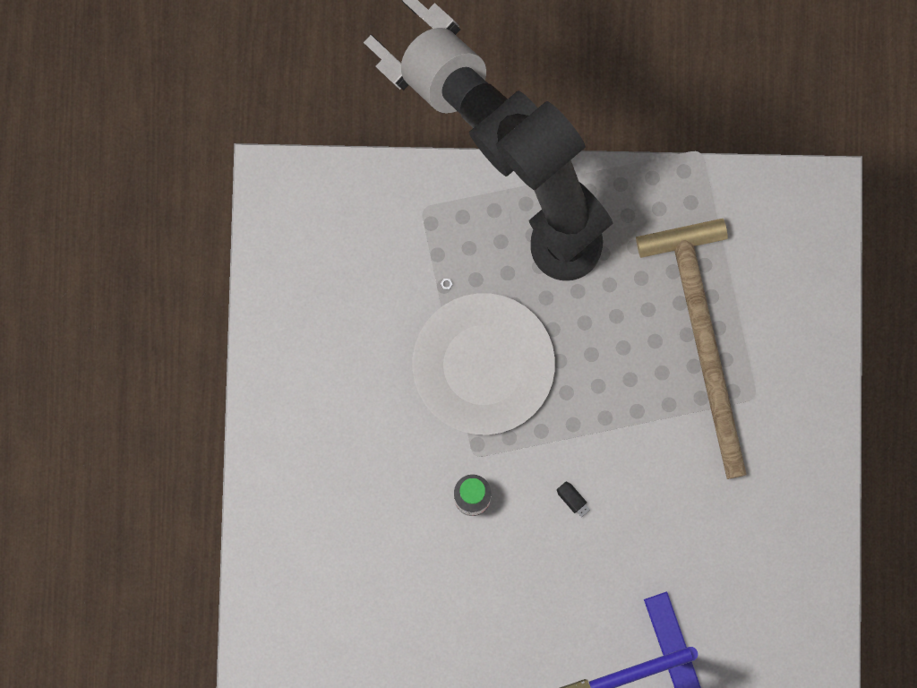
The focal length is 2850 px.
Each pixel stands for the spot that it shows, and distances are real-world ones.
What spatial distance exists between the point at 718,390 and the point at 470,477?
33.0 cm

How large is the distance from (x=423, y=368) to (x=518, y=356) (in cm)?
11.8

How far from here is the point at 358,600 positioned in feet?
11.41

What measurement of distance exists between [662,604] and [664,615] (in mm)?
14

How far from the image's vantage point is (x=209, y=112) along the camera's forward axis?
4356 millimetres

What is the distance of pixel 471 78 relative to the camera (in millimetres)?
3300

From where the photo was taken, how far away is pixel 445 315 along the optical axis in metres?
3.51

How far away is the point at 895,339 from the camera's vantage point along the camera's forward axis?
4.30 meters

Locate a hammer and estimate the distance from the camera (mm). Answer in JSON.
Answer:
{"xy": [702, 326], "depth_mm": 3494}

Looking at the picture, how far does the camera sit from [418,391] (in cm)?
349.3

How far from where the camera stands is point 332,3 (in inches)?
172.32

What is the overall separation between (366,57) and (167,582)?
0.85m

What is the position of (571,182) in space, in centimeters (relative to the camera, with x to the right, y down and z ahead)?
(12.8, -18.3, 321.9)

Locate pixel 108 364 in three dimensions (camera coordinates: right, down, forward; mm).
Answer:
(-529, 30, 4306)

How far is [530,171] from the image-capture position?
10.231ft

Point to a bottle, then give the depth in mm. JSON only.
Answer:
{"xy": [472, 494], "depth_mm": 3383}

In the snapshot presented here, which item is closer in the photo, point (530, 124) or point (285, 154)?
point (530, 124)

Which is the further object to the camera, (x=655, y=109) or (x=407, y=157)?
(x=655, y=109)

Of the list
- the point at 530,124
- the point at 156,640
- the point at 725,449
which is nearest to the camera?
the point at 530,124
